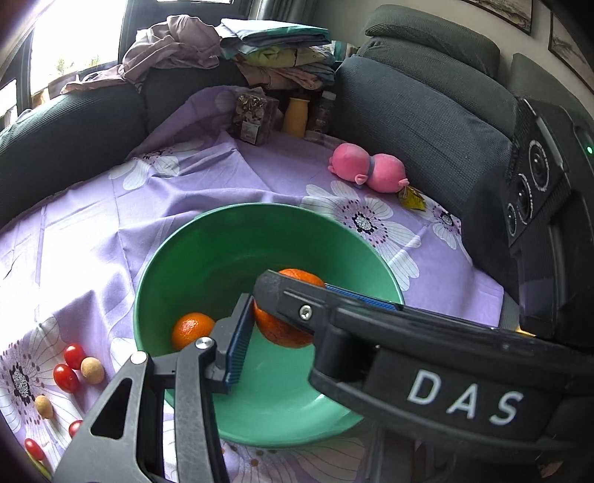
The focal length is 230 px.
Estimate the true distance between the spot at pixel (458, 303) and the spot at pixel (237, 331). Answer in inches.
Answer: Roughly 14.6 in
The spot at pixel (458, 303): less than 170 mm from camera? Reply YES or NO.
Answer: NO
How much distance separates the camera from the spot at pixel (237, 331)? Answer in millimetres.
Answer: Roughly 86 mm
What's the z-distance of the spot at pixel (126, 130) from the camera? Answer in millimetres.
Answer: Roughly 358 mm
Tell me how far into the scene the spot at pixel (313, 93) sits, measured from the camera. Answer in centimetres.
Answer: Roughly 55.5 cm
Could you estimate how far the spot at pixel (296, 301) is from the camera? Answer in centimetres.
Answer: Roughly 8.0 cm
